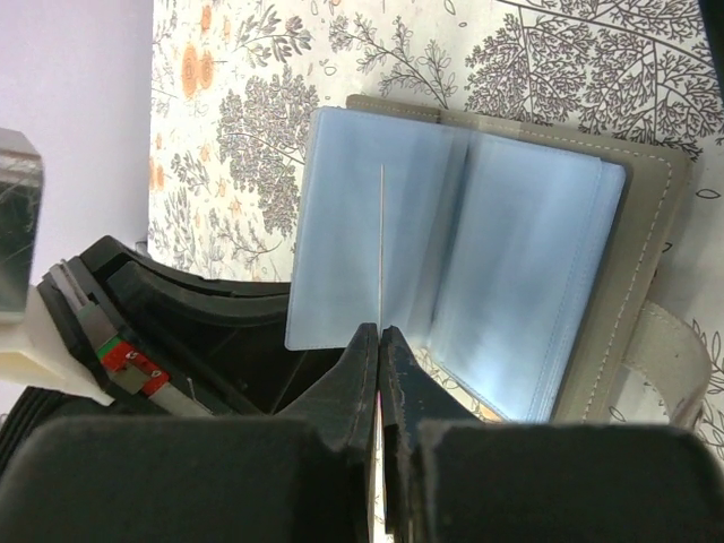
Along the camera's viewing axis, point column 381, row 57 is 23.1 centimetres out.
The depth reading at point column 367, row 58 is 23.9 centimetres.
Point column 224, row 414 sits 16.5 centimetres from the camera.
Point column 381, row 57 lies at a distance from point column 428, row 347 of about 13.7 centimetres.
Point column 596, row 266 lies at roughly 14.6 centimetres from the camera.
